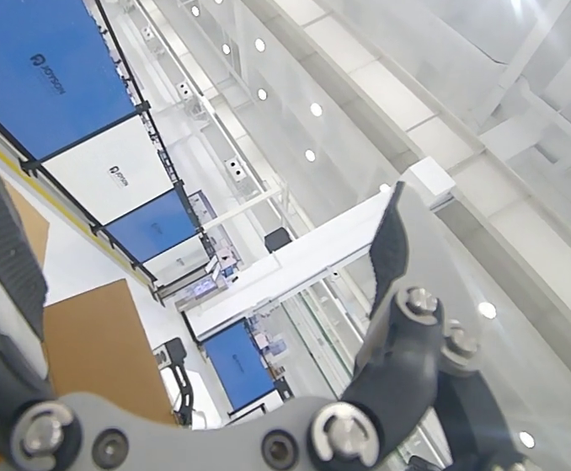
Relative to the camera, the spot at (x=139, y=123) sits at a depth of 327.3 cm.
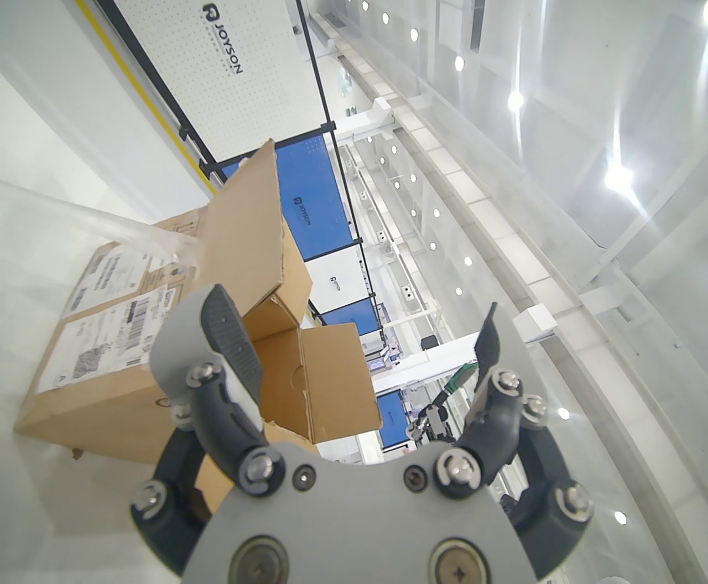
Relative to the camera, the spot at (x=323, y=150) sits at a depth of 238.1 cm.
